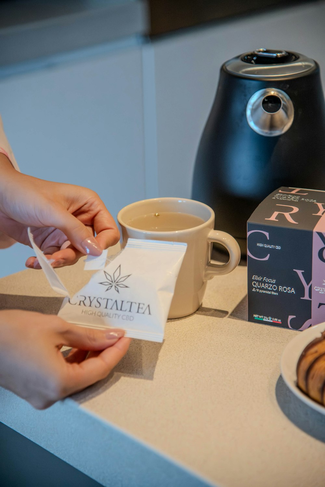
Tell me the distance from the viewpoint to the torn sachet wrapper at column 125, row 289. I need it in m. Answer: 0.538
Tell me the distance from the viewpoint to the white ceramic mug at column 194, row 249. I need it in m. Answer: 0.581
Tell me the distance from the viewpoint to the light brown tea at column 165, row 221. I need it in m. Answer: 0.632
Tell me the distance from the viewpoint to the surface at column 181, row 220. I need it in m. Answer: 0.629
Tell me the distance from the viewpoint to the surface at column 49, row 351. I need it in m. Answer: 0.507
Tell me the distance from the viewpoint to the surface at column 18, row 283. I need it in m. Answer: 0.699
